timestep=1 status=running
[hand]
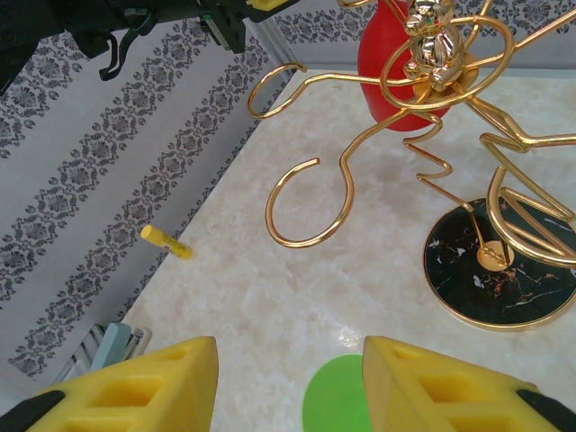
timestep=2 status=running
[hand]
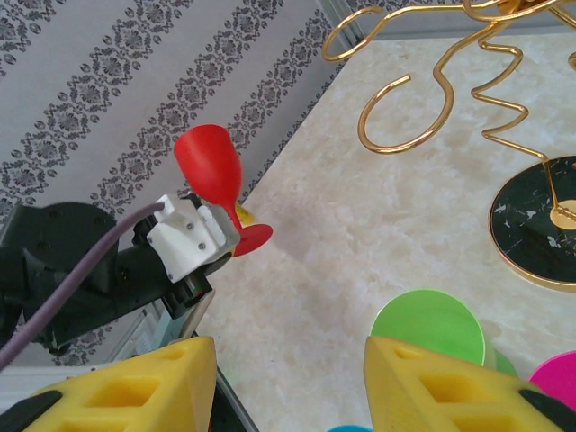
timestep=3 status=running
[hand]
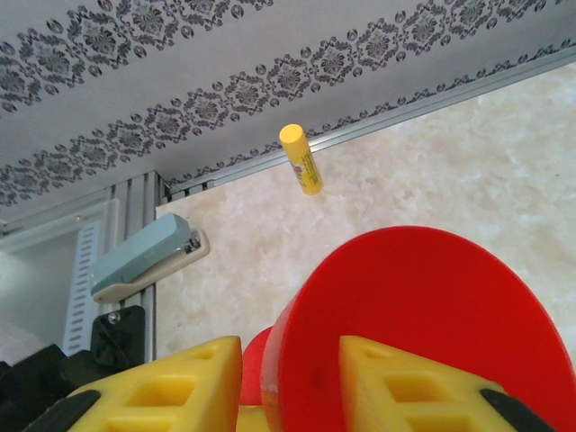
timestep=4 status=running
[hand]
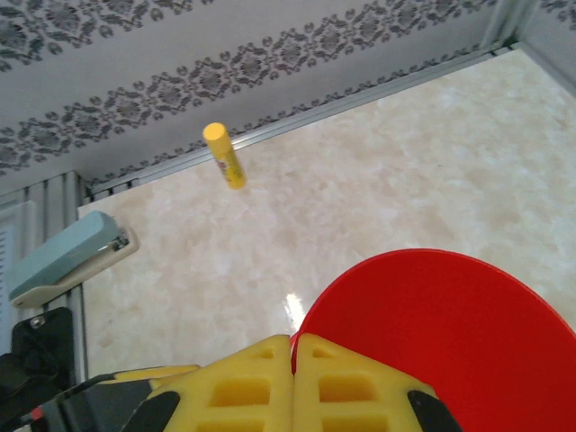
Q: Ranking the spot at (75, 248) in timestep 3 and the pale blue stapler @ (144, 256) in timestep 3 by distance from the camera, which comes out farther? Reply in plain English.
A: The spot at (75, 248) in timestep 3, I'd say.
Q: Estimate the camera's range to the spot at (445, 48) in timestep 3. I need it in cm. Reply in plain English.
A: Estimated at 47.2 cm.
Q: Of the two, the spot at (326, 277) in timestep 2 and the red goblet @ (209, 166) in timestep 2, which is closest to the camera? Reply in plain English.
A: The red goblet @ (209, 166) in timestep 2 sits closer.
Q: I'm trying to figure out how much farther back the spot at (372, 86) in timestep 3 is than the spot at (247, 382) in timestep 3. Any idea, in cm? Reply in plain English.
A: 27.8 cm more distance.
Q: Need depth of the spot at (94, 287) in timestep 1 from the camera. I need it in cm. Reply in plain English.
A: Roughly 71.5 cm from the viewpoint.
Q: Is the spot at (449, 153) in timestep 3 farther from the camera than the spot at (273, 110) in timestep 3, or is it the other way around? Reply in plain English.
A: The farther one is the spot at (273, 110) in timestep 3.
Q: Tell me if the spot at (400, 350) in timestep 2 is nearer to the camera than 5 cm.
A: No.
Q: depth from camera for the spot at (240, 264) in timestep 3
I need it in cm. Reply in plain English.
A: About 43.3 cm from the camera.
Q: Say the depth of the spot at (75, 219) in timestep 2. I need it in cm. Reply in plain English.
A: 24.5 cm, roughly.
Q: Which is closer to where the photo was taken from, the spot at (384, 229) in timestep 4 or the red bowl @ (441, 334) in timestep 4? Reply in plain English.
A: Should be the red bowl @ (441, 334) in timestep 4.
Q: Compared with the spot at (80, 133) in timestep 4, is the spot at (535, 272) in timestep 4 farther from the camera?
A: No.
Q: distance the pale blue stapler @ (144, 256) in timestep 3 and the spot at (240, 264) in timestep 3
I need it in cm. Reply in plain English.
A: Best guess: 11.3 cm.
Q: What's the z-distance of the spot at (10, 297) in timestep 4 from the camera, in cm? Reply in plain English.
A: Maybe 40.4 cm.
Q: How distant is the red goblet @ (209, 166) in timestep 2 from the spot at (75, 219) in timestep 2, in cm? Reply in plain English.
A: I get 22.6 cm.
